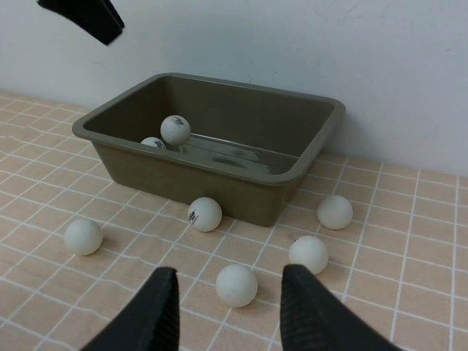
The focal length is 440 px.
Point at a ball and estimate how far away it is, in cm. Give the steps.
Position in the image: (237, 282)
Edges: (217, 276), (255, 295)
Size in the image = sqrt((255 - 217)^2 + (295 - 276)^2) = 42 px
True size: about 4.0 cm
Depth = focal length * true size / size in the image = 440 * 4.0 / 42 = 41.9 cm
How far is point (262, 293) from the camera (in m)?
0.447
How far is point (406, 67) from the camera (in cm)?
56.3
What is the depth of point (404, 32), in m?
0.543
